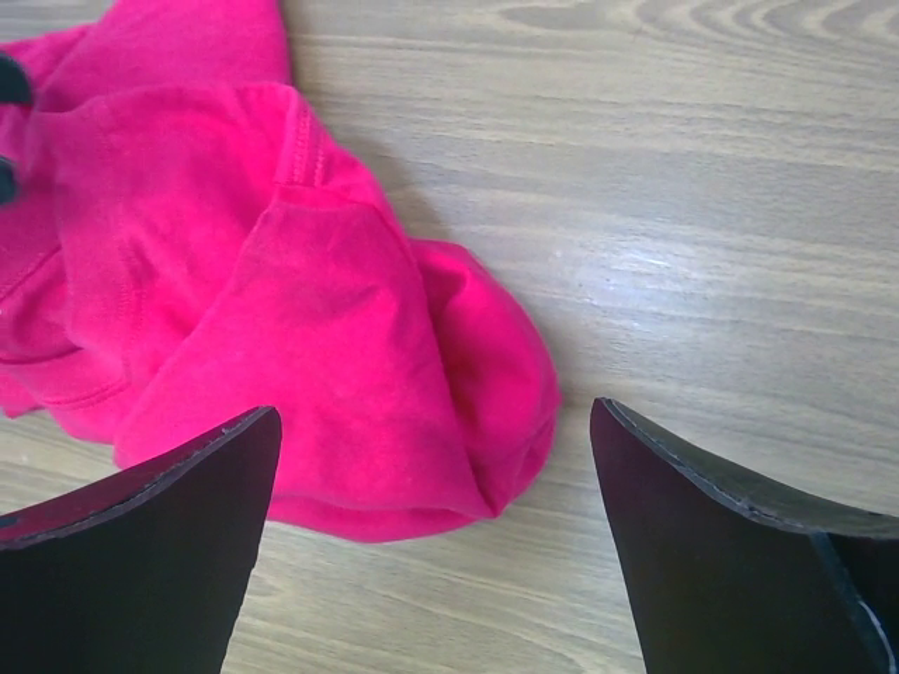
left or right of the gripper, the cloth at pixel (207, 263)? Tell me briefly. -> Left.
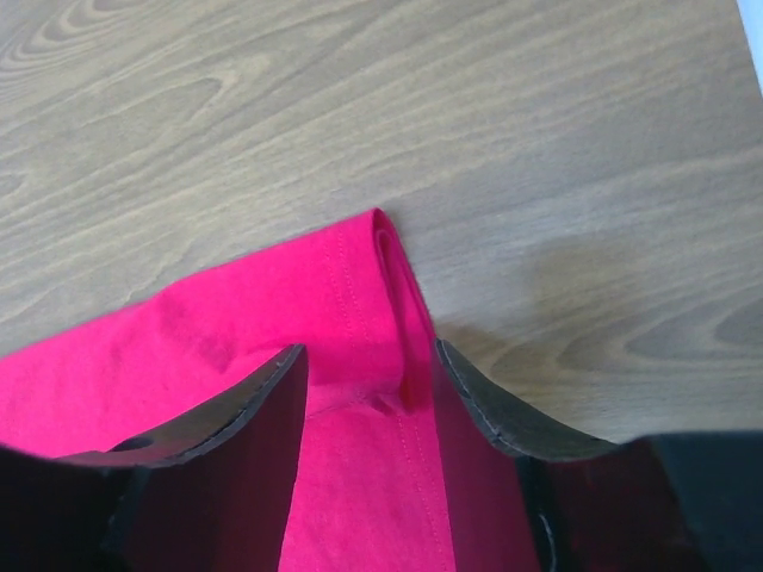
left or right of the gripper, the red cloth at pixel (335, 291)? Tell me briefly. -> Left.
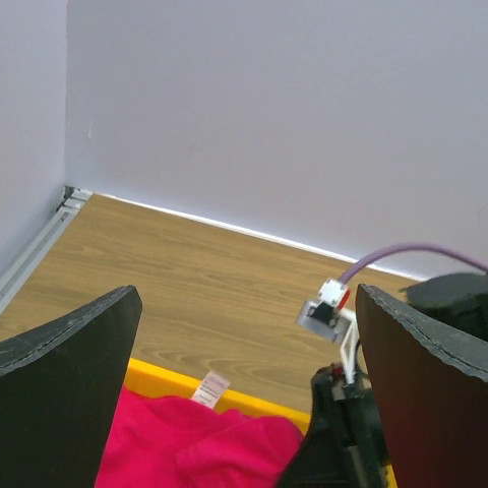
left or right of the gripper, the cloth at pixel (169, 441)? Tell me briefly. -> Left.
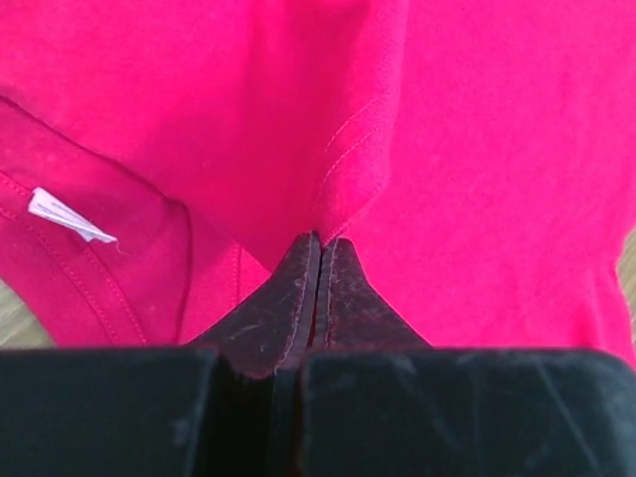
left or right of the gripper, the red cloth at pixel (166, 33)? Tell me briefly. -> Left.
